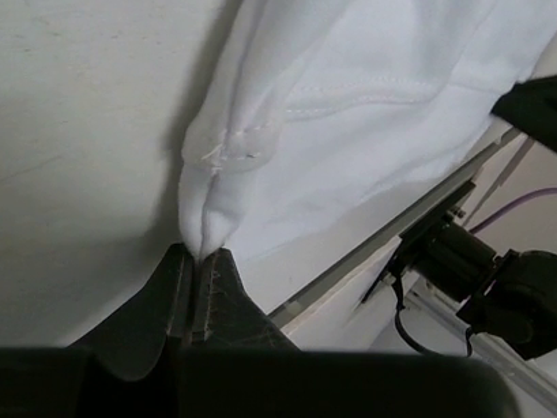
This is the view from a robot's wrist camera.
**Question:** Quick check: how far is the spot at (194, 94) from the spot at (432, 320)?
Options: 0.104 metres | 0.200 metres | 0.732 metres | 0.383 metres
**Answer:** 0.732 metres

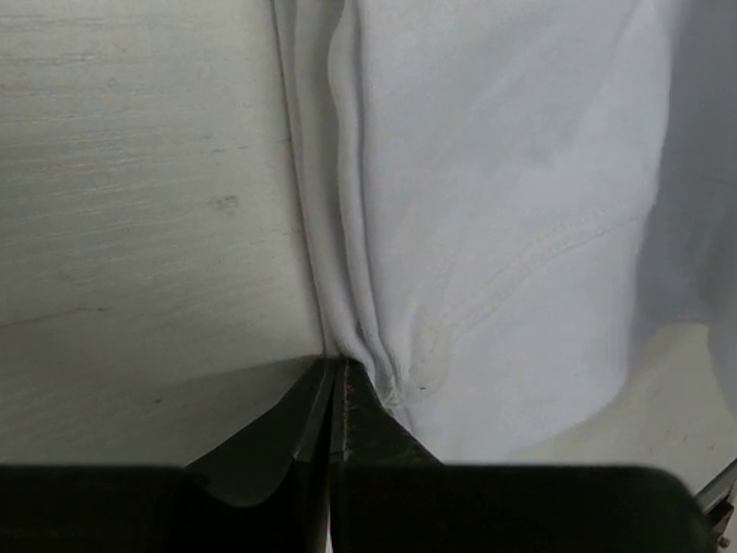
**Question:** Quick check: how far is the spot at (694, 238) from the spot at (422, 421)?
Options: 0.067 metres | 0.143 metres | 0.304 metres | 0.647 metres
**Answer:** 0.143 metres

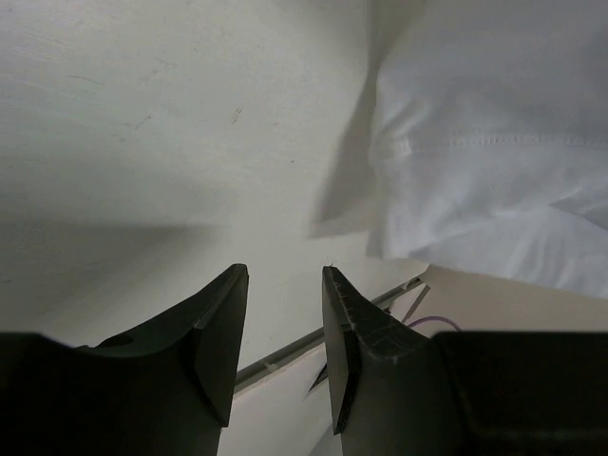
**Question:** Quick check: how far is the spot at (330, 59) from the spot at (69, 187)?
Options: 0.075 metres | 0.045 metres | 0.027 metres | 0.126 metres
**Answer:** 0.126 metres

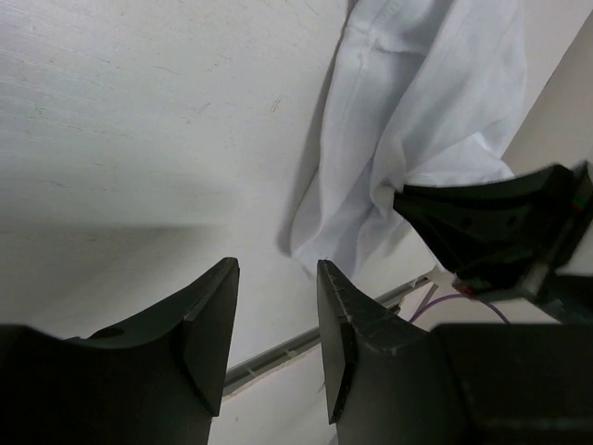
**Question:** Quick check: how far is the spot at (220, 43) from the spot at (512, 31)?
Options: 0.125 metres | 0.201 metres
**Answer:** 0.201 metres

